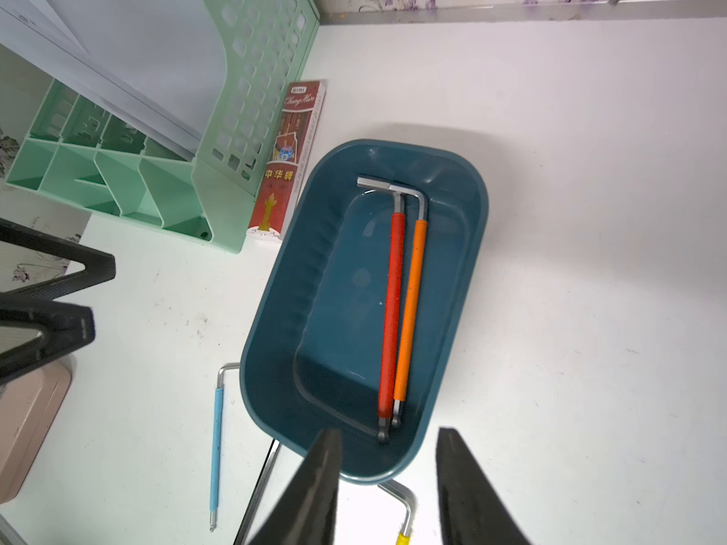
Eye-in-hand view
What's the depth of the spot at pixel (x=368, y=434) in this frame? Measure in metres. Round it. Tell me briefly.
Relative to the camera, the spot at pixel (x=368, y=434) sits at a depth of 0.27m.
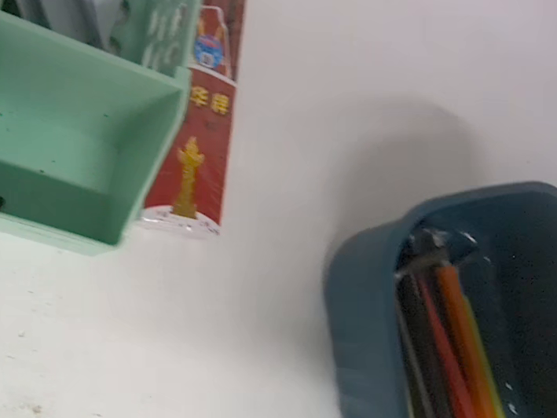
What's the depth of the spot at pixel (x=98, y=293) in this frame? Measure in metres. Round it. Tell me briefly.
Relative to the camera, the spot at pixel (x=98, y=293) sits at a depth of 0.27m.
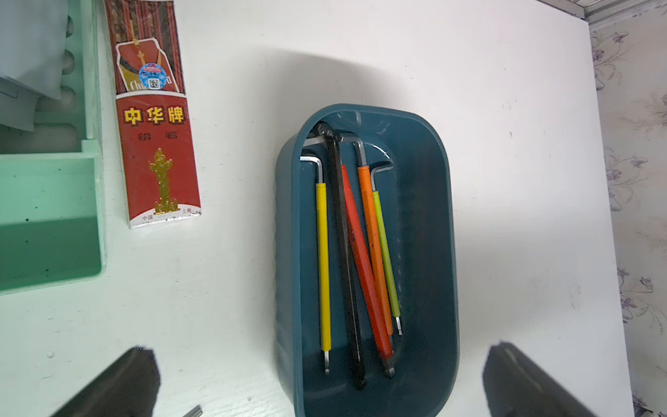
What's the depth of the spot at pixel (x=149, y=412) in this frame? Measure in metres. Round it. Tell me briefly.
Relative to the camera, the spot at pixel (x=149, y=412) sits at a depth of 0.10m.
